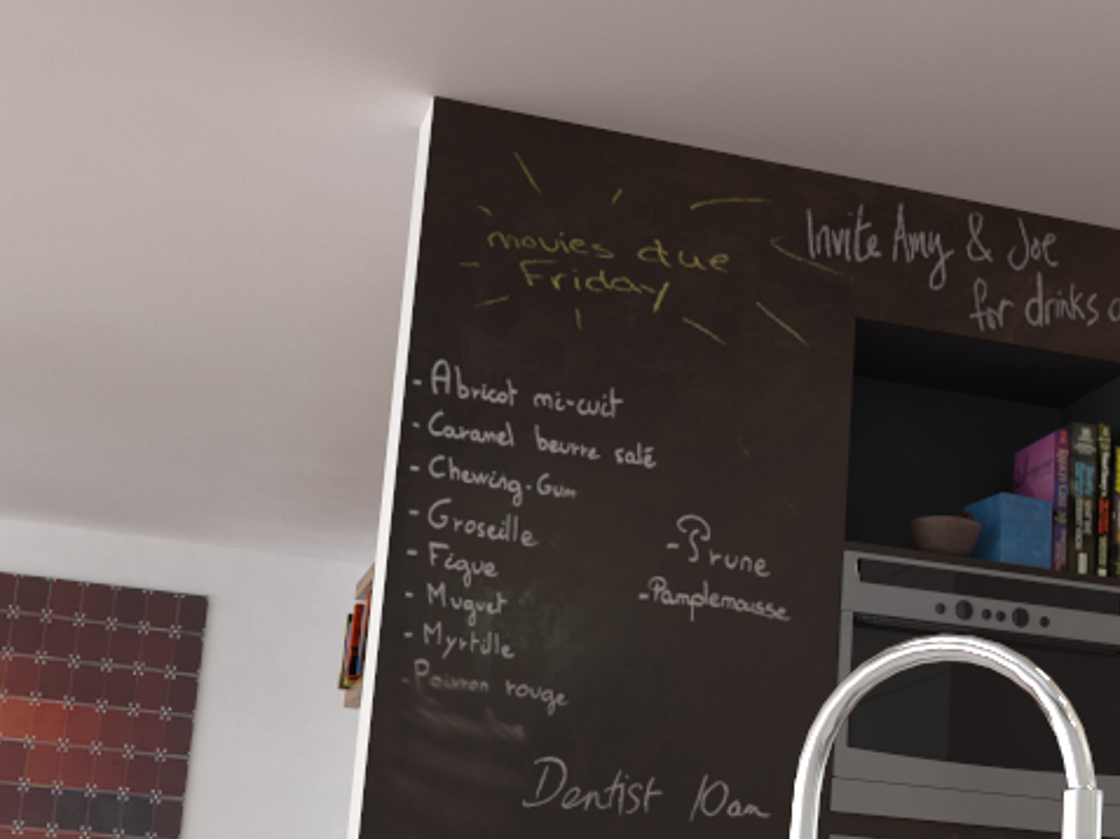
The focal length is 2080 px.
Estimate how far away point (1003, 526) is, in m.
3.852
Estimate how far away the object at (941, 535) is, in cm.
382.2
